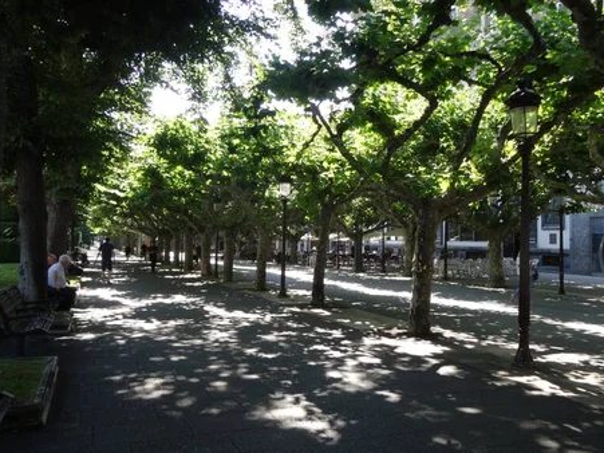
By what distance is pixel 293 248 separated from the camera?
44984 millimetres

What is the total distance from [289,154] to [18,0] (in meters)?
10.3

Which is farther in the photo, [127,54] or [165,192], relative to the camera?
[165,192]

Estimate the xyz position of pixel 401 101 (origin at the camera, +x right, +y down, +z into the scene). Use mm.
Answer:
(2288, -2889, 12974)

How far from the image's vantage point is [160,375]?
6640 millimetres

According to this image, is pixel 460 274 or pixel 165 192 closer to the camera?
pixel 165 192

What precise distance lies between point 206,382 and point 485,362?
154 inches

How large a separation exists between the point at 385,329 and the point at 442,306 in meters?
5.27

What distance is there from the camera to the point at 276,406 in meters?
5.43

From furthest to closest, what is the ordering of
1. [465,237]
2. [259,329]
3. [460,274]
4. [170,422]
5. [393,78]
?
[465,237] → [460,274] → [259,329] → [393,78] → [170,422]

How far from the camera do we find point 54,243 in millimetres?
18881

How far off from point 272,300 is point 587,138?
9.50m

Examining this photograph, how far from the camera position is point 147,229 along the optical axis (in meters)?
47.9

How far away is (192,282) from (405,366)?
17106 millimetres

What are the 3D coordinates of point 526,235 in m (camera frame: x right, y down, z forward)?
(3.17, 0.12, 7.90)

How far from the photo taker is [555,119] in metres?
8.17

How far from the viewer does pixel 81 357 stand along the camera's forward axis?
7.74 m

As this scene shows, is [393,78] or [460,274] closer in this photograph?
[393,78]

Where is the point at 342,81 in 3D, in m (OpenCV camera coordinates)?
(0.52, -1.89, 7.32)

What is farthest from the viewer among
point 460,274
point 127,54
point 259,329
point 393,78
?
point 460,274

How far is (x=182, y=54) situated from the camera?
6804 mm

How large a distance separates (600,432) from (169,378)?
4433 millimetres

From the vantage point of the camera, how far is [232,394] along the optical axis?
5.83 meters
